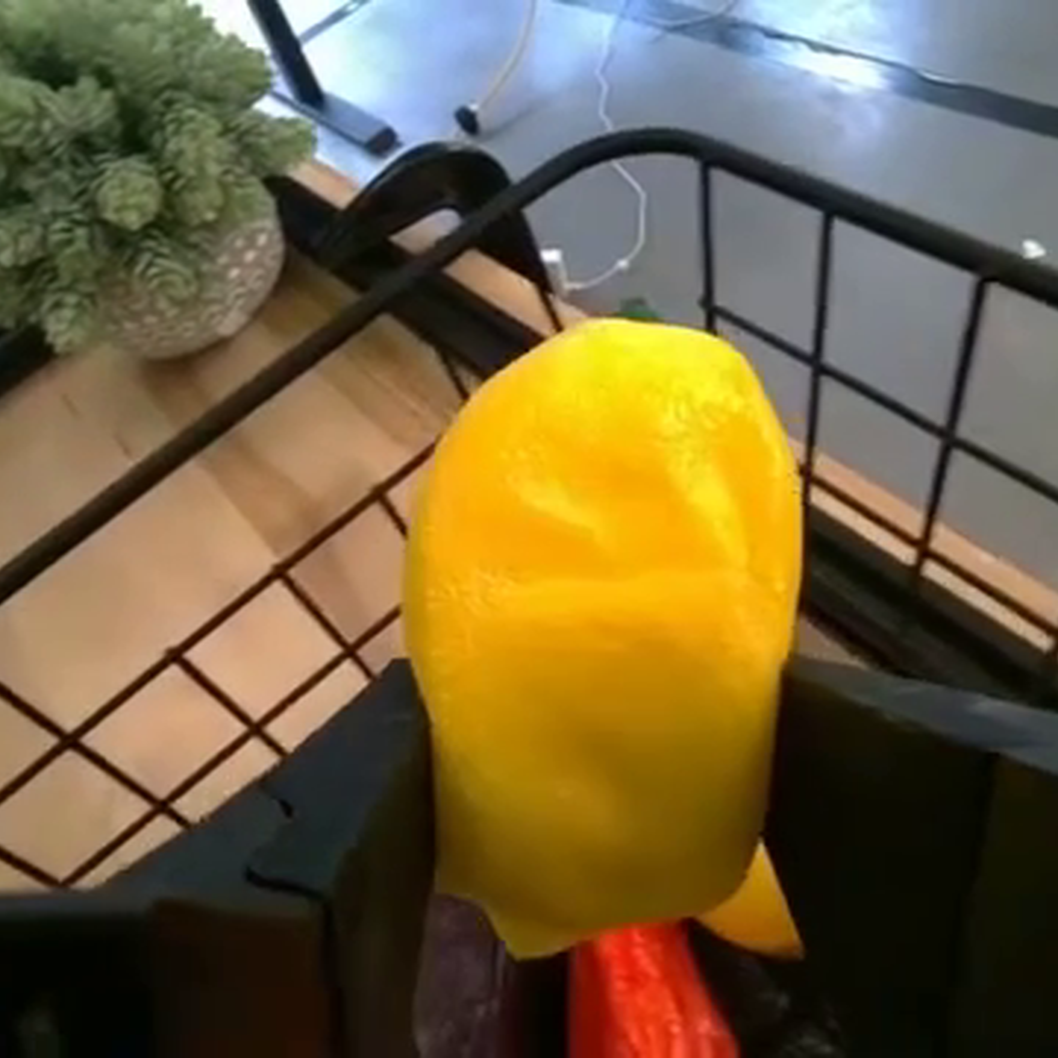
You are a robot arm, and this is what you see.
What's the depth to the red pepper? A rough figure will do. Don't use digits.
seven inches

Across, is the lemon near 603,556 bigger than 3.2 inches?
no

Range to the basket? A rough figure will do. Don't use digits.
nine inches

